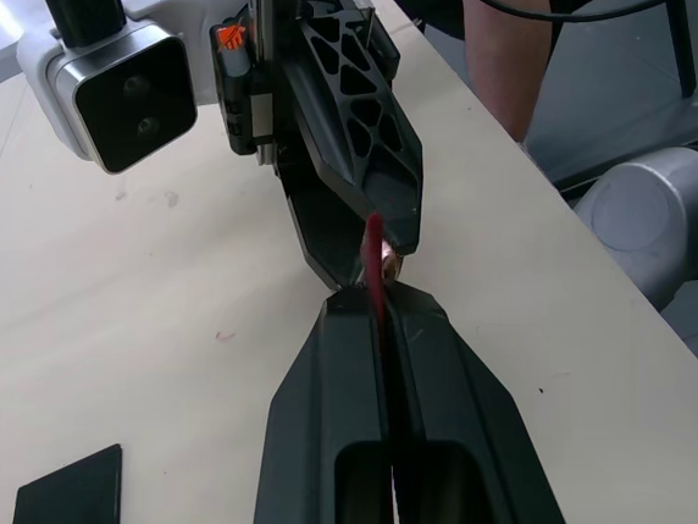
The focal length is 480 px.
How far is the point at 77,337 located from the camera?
28.6cm

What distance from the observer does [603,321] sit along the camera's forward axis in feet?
0.617

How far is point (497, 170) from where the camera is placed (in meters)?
0.255

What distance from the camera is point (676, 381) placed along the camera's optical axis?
0.167 metres

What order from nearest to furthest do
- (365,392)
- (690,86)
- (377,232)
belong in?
(365,392) → (377,232) → (690,86)

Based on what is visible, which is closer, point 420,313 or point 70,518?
point 420,313

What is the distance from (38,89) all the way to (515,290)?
19.3 centimetres

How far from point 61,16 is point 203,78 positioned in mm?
50

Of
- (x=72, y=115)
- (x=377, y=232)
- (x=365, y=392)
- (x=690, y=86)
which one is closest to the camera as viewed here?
(x=365, y=392)

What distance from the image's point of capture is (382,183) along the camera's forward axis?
0.118 metres

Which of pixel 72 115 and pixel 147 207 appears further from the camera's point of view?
pixel 147 207

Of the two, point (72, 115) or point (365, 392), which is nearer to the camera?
point (365, 392)

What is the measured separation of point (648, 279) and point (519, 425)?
0.315 metres

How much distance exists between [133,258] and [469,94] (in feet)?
0.800

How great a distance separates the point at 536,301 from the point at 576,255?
29 mm

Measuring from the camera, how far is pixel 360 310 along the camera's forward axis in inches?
2.95

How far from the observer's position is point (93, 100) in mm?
140

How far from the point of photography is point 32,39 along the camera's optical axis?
0.455ft

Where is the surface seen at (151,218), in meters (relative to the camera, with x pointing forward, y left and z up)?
(0.337, 0.141, 0.031)

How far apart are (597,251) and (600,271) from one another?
1.1cm

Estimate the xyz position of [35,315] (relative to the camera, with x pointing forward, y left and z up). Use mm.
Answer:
(315, 211, -36)

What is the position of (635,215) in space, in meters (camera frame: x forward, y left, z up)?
(0.332, -0.198, 0.032)

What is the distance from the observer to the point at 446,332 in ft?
0.244
